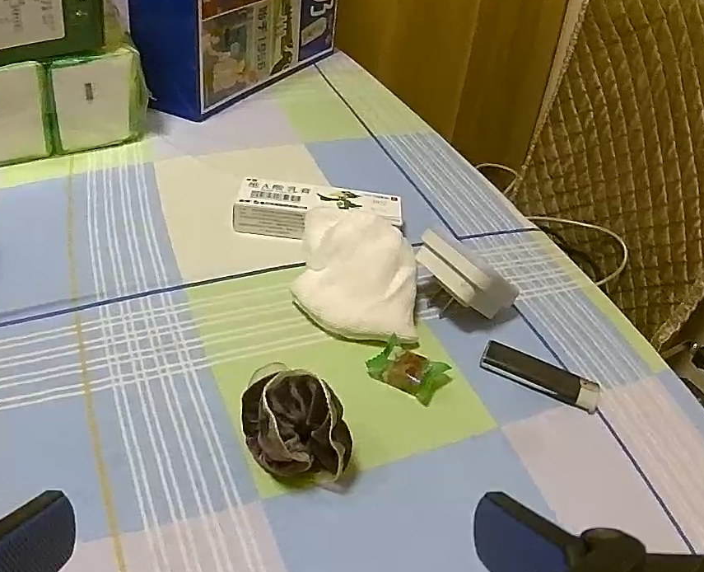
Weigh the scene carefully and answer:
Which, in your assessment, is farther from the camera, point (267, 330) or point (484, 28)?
point (484, 28)

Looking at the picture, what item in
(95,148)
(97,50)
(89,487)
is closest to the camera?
(89,487)

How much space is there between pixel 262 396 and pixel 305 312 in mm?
125

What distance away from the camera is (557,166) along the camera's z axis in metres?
1.007

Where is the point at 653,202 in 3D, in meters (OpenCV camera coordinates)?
(0.455, -0.133, 0.841)

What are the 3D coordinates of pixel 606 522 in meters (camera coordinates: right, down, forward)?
(0.150, 0.130, 0.312)

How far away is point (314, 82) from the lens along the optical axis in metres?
0.713

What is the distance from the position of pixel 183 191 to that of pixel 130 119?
11.1 cm

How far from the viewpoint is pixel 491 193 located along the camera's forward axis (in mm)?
569

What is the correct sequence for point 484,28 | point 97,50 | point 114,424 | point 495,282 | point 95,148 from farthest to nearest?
point 484,28 → point 95,148 → point 97,50 → point 495,282 → point 114,424

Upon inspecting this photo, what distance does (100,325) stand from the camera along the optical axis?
14.81 inches

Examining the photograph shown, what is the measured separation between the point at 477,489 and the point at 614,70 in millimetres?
787

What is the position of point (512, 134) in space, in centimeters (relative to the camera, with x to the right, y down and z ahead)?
(31.2, -29.3, 113.4)

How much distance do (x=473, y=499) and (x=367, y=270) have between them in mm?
159

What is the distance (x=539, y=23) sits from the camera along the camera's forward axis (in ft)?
3.267

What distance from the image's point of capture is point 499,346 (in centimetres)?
39.7

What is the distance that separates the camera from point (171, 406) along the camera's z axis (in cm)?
33.7

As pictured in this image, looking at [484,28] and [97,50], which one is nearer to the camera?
[97,50]

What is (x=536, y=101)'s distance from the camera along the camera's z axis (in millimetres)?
1105

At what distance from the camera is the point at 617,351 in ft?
1.398

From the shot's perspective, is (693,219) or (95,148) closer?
(95,148)

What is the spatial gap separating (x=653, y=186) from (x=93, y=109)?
0.760 meters

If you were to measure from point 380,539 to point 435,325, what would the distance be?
168mm
